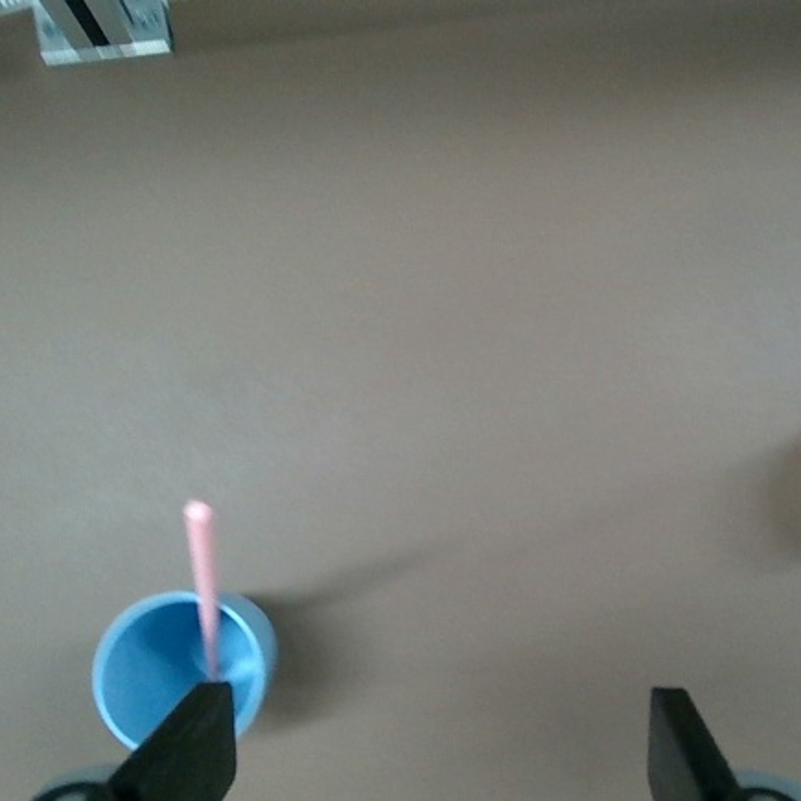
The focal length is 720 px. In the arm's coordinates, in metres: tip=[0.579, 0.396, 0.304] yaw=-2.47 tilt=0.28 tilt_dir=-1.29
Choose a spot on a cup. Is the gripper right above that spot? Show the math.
Cup: pixel (161, 671)
Going straight down, the gripper lands at: (426, 602)
Error right in the image: about -0.152 m
Error up in the image: about -0.032 m
Image right, in the arm's axes = (cos(yaw), sin(yaw)) = (cos(-2.47), sin(-2.47)) = (-0.783, -0.622)
Image up, in the arm's axes = (-sin(yaw), cos(yaw)) = (0.622, -0.783)
Move = error right * image right + error up * image up = -0.152 * (-0.783, -0.622) + (-0.032) * (0.622, -0.783) = (0.099, 0.120) m
Target = tip + move = (0.579, 0.396) + (0.099, 0.120) = (0.678, 0.516) m
Length of the move = sqrt(0.099^2 + 0.120^2) = 0.156 m
Lined up (within 0.02 m)? 0.156 >= 0.02, so no
